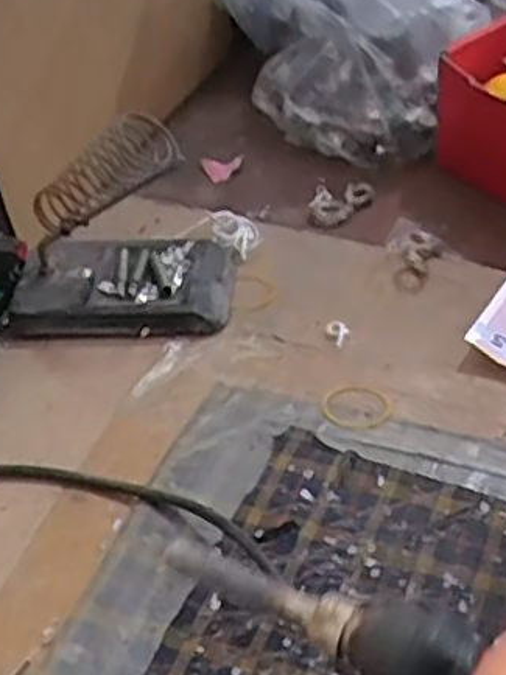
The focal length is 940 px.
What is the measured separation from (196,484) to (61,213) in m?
0.161

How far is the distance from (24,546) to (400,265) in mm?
237

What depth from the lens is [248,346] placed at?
1.519 feet

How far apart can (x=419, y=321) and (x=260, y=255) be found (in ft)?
0.321

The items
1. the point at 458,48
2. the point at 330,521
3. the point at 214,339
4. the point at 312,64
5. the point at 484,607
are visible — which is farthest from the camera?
the point at 312,64

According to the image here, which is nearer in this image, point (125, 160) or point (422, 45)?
point (125, 160)

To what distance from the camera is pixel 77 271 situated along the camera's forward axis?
0.494 m

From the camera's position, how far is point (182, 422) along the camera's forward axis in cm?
42.9

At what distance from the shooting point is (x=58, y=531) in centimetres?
39.0

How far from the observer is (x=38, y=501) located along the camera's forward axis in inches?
15.84

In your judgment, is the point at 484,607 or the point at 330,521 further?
the point at 330,521

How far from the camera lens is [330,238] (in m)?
0.520

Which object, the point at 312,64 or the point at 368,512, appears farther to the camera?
the point at 312,64

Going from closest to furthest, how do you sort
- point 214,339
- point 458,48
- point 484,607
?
1. point 484,607
2. point 214,339
3. point 458,48

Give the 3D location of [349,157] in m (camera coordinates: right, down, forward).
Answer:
(0.060, -0.111, 0.577)

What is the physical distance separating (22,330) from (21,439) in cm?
7.0

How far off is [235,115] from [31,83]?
6.60 inches

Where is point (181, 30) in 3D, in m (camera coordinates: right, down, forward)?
(-0.045, -0.194, 0.600)

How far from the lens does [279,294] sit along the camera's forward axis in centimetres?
48.9

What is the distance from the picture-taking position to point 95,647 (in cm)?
34.6

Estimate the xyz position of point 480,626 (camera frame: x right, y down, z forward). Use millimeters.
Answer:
(84, 107, 339)

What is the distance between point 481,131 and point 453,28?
6.9 centimetres

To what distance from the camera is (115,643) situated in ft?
1.139
